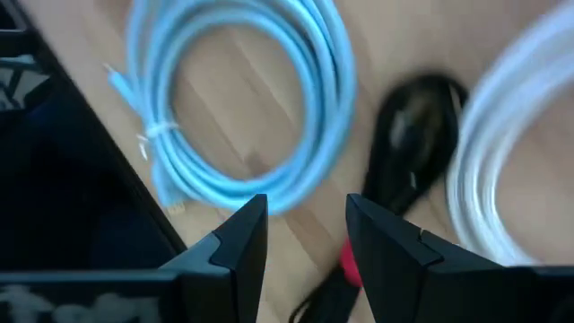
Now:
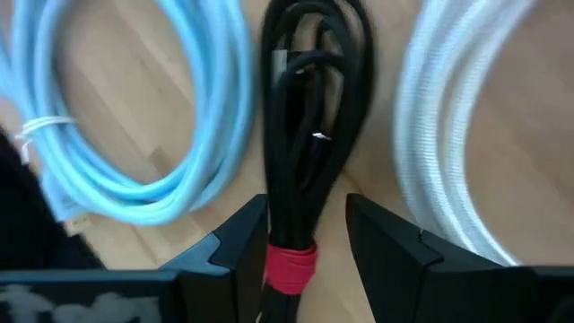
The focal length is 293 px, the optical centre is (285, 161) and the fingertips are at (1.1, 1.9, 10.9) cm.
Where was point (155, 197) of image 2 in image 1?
[251, 193]
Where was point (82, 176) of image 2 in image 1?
[189, 171]
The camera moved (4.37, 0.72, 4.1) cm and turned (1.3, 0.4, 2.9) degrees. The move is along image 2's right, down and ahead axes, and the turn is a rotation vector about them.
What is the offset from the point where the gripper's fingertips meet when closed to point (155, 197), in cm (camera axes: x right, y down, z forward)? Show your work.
Match in image 1: (251, 193)
Lens distortion: small
With the camera's turn undone = (251, 193) rotated by (-1.3, -0.4, -2.9) degrees = (251, 202)
Parallax in x = 251 - 155 = 96 px
Pixels from centre = 251 - 285 = -34 px
Depth = (focal length · move right - pixels from centre · move ahead) / parallax = (293 · 4.37 - (-34) · 4.1) / 96 = (1280.41 - (-139.4)) / 96 = 1419.81 / 96 = 14.8 cm
Right of the camera = (x - centre x) · depth / focal length = (155 - 285) · 14.8 / 293 = -6.6 cm
Down from the camera = (y - centre y) · depth / focal length = (197 - 161) · 14.8 / 293 = 1.8 cm
Offset = (right, down, depth) - fingertips = (-6.6, 1.8, 14.8) - (1.1, 1.9, 10.9) = (-7.7, -0.1, 3.9) cm
Is that point where the fingertips would close? no
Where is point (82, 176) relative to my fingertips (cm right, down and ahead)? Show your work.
Match in image 1: (189, 171)
Lens distortion: small
With the camera's turn undone = (189, 171) rotated by (-1.3, -0.4, -2.9) degrees = (187, 183)
Parallax in x = 187 - 82 = 105 px
Pixels from centre = 187 - 285 = -98 px
Depth = (focal length · move right - pixels from centre · move ahead) / parallax = (293 · 4.37 - (-98) · 4.1) / 105 = (1280.41 - (-401.8)) / 105 = 1682.21 / 105 = 16.0 cm
Right of the camera ≈ -11.3 cm
Down from the camera ≈ 0.8 cm
Offset = (right, down, depth) - fingertips = (-11.3, 0.8, 16.0) - (1.1, 1.9, 10.9) = (-12.4, -1.1, 5.1) cm
Is that point where the fingertips would close? no
